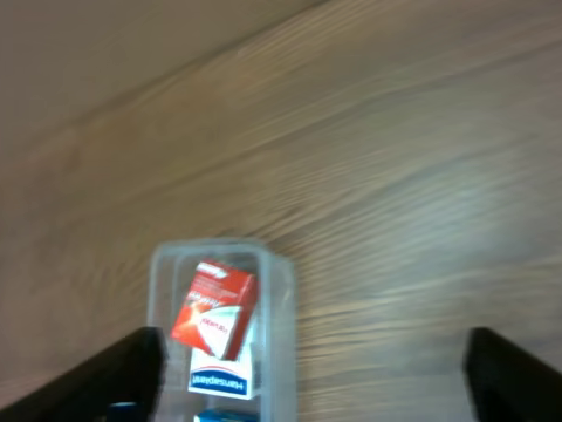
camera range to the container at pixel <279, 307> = 40.4 centimetres
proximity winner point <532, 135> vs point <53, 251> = point <532, 135>
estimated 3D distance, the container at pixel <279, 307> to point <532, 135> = 31.4 centimetres
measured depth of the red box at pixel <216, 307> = 39.6 centimetres
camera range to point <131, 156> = 57.4 centimetres
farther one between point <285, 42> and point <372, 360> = point <285, 42>
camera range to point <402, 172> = 41.2 centimetres
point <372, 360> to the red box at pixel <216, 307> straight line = 17.3 centimetres
